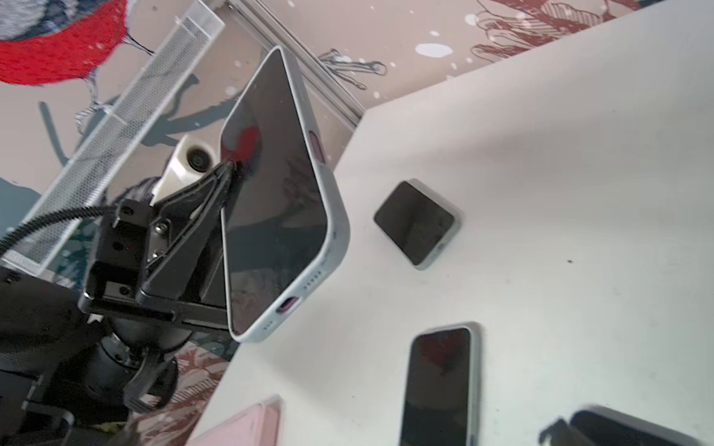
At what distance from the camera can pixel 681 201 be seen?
313mm

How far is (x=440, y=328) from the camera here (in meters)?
0.41

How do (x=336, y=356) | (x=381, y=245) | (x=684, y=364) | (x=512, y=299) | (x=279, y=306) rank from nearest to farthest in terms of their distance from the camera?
(x=279, y=306) → (x=684, y=364) → (x=512, y=299) → (x=336, y=356) → (x=381, y=245)

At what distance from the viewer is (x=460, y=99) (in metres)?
0.61

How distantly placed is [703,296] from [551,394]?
0.12 metres

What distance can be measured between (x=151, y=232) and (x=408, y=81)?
60.7 centimetres

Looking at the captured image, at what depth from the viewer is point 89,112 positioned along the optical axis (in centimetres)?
64.8

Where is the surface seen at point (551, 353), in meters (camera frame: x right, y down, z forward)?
(0.151, 0.094, 0.323)

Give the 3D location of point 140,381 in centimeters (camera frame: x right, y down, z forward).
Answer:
(-14.6, 9.9, 27.1)

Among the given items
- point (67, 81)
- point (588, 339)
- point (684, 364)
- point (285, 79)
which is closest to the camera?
point (285, 79)

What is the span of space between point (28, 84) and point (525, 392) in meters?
0.76

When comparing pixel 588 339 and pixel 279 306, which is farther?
pixel 588 339

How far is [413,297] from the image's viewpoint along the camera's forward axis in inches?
18.29

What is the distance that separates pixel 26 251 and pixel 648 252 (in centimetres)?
73.0

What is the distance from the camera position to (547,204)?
1.310 ft

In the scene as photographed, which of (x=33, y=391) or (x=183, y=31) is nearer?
(x=33, y=391)

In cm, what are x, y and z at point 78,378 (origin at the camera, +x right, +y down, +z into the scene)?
(-19.7, 10.2, 28.3)

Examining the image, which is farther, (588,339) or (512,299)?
(512,299)

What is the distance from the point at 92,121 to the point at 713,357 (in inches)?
31.23

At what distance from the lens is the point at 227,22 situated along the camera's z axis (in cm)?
76.6

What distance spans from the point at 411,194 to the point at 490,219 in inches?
5.41

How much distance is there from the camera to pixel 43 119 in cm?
61.5

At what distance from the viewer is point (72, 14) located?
0.63 m
